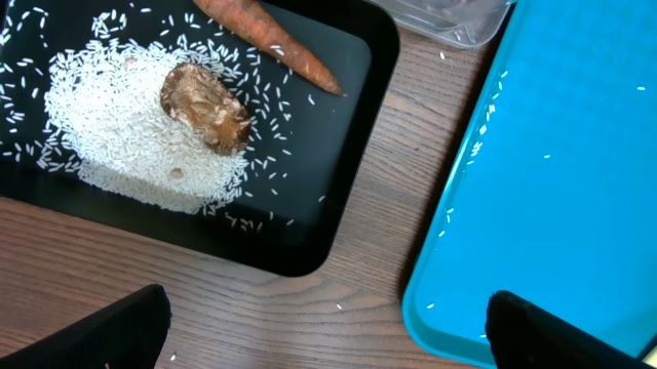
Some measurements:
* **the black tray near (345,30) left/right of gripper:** right
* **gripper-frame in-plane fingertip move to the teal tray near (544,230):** right: 18.3 cm, down: 8.6 cm
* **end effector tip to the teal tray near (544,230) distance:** 26.2 cm
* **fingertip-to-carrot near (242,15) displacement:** left: 5.6 cm, up: 7.7 cm, forward: 17.1 cm
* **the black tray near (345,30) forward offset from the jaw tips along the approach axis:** 19.4 cm
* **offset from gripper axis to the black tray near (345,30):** right: 1.2 cm, up: 6.7 cm
